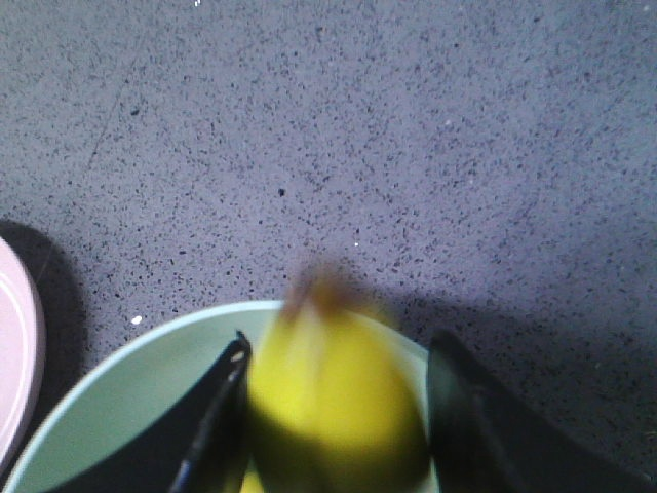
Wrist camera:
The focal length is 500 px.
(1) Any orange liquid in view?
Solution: no
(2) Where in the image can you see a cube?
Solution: I don't see the cube anywhere in the frame.
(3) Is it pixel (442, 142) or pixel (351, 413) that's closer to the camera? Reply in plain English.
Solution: Comparing pixel (442, 142) and pixel (351, 413), the smaller distance from the camera belongs to pixel (351, 413).
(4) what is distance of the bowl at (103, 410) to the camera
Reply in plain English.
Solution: The picture puts the bowl at (103, 410) at a depth of 19.5 cm.
